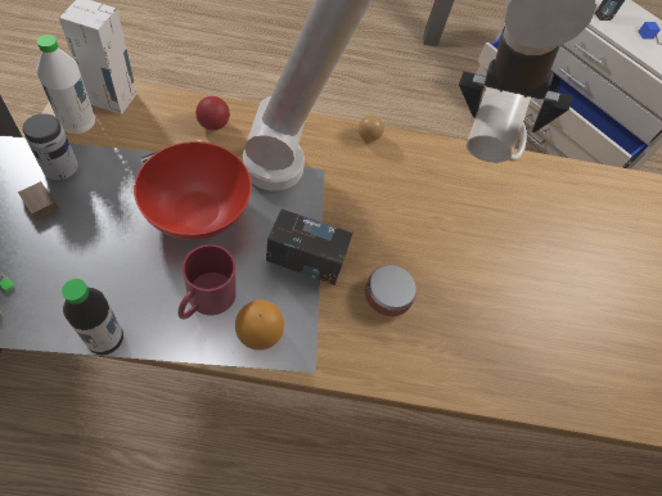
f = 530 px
the bowl at (193, 190)–point (126, 77) distance ... 27.2 cm.
camera proximity the box at (307, 246) vs point (188, 469) ... The box at (307, 246).
depth reading for the bowl at (193, 190) ... 96.7 cm.
farther item, point (350, 235) vs point (95, 333) ... Point (350, 235).
point (100, 72) depth from viewpoint ... 95.2 cm.
further back: point (354, 235) or point (508, 121) ... Point (354, 235).
